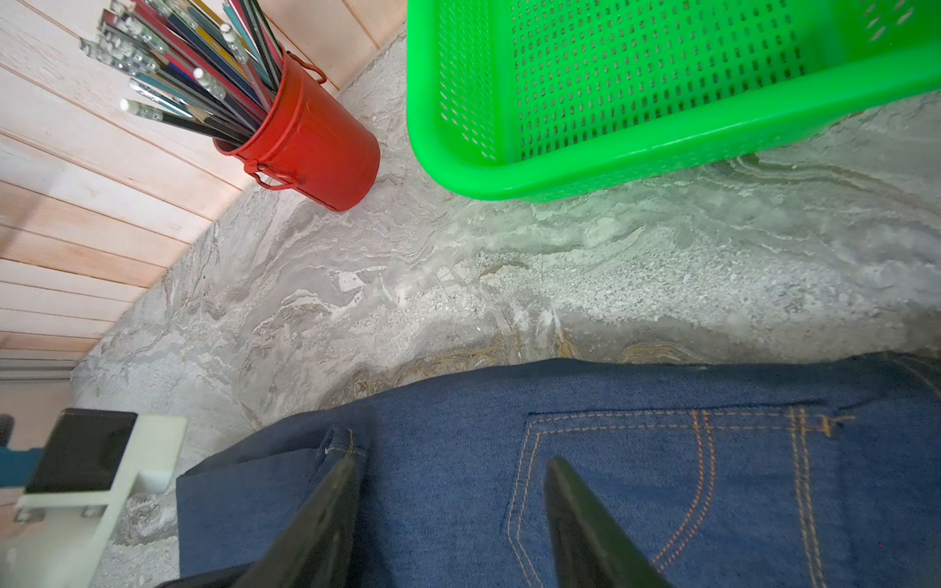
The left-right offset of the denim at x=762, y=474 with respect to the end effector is 143mm right.
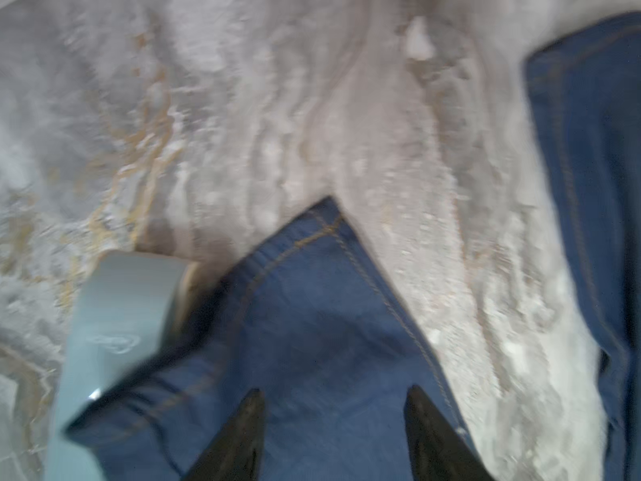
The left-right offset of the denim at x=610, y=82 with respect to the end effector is 183mm right.
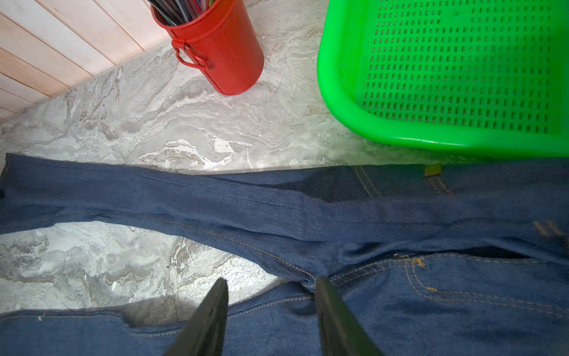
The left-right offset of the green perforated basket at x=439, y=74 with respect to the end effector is 190mm right.
